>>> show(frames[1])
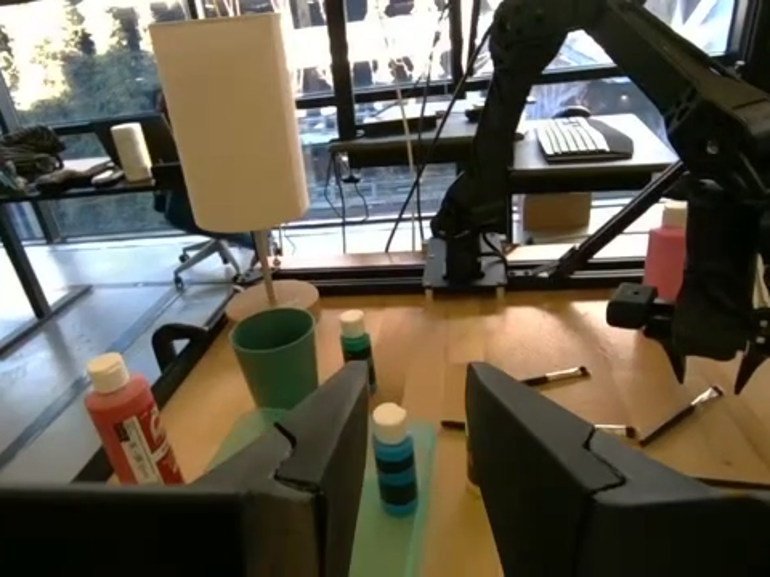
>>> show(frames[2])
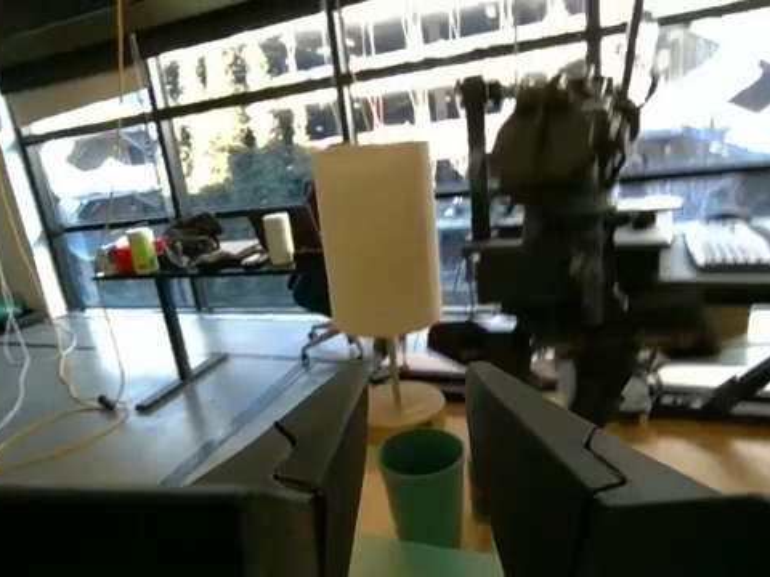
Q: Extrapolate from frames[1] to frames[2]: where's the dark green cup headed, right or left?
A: Right.
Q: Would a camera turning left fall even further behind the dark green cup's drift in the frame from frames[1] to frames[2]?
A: Yes.
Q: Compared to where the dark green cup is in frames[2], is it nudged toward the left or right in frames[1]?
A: Left.
